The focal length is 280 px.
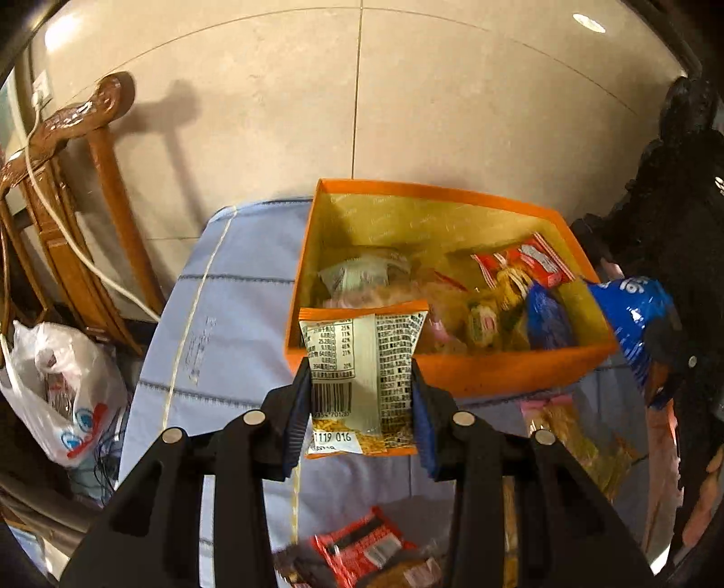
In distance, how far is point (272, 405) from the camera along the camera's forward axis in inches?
3.31

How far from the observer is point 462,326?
0.272 m

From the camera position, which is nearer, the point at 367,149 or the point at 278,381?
the point at 278,381

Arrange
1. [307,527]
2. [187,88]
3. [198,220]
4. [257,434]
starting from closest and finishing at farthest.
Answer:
[257,434] → [307,527] → [187,88] → [198,220]

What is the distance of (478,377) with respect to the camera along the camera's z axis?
0.727ft

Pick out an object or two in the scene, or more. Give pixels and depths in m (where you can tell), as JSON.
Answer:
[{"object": "pale blue cloth", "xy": [235, 317], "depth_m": 0.308}, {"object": "carved wooden stand", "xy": [64, 192]}, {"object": "white plastic bag", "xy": [59, 393]}, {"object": "white cable", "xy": [60, 226]}, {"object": "beige tiled wall", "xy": [407, 99], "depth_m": 0.296}]

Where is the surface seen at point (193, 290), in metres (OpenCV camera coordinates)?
(-0.221, -0.012, 0.328)

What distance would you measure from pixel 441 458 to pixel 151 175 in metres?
0.558

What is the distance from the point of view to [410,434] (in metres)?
0.101

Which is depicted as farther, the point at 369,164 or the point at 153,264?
the point at 153,264

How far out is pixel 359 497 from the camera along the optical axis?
20.6 centimetres

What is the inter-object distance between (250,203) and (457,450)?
46.2 cm

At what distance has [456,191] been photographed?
12.00 inches

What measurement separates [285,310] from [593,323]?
36.0 centimetres

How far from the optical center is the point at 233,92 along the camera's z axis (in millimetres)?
278

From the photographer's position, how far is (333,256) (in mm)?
353

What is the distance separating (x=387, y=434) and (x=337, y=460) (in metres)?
0.159

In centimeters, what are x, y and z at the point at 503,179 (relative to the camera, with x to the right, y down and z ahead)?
(23.5, -19.4, 37.6)
